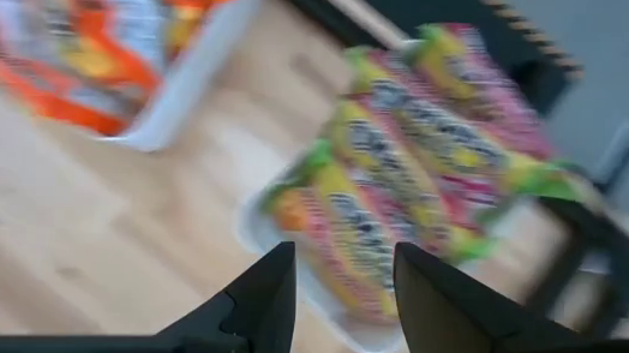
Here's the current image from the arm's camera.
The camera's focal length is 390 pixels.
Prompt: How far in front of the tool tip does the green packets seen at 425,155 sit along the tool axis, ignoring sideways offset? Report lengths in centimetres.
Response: 15.2

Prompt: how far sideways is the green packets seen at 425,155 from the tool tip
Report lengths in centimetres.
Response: right by 6.5

